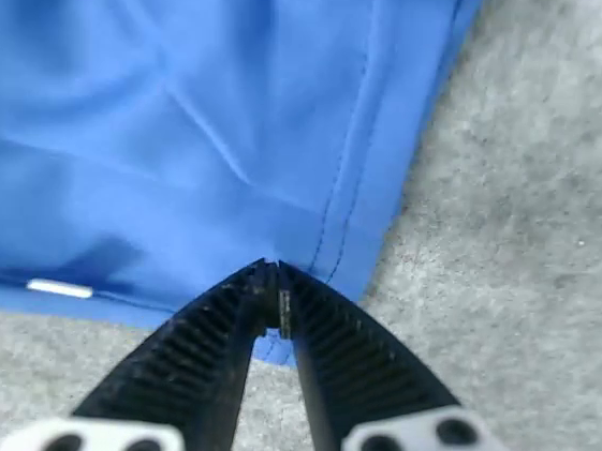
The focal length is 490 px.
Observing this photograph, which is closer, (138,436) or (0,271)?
(138,436)

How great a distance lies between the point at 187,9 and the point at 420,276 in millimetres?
94

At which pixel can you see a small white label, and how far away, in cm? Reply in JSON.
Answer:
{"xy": [59, 289], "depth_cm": 14.7}

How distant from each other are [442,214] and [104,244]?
9.5cm

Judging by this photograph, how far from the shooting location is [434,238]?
13.5 centimetres

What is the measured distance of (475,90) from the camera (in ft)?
0.373

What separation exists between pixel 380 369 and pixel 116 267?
3.42 inches

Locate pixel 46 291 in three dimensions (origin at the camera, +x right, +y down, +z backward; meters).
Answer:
(-0.076, 0.020, -0.148)

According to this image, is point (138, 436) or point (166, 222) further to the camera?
point (166, 222)

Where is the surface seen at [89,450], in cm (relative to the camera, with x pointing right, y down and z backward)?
(-3.1, 3.3, -7.4)

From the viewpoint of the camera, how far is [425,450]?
0.243ft

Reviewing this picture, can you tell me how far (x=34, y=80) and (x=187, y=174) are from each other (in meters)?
0.042

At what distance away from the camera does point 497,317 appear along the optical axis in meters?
0.147

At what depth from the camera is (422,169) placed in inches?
4.93

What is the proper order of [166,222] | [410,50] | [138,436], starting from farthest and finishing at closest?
[166,222], [410,50], [138,436]

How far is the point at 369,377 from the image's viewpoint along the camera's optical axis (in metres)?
0.092

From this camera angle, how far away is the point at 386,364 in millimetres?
95

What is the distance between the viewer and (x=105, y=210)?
0.444ft
